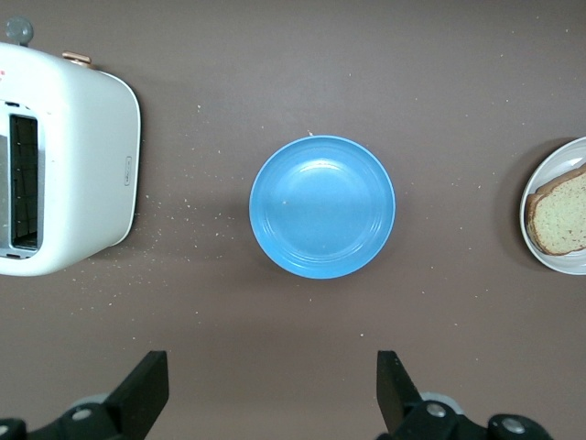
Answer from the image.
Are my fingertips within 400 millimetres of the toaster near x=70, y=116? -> Yes
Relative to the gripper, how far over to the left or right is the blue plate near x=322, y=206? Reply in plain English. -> The lateral shift required before the jaws line up with the blue plate near x=322, y=206 is 4.7 centimetres right.
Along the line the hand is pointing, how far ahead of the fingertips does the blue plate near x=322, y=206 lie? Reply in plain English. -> The blue plate near x=322, y=206 lies ahead of the gripper tips, along the gripper axis, by 34.1 centimetres.
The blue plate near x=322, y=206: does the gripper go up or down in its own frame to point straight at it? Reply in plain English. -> For pointing at the blue plate near x=322, y=206, the required vertical shift in the gripper's frame is up.
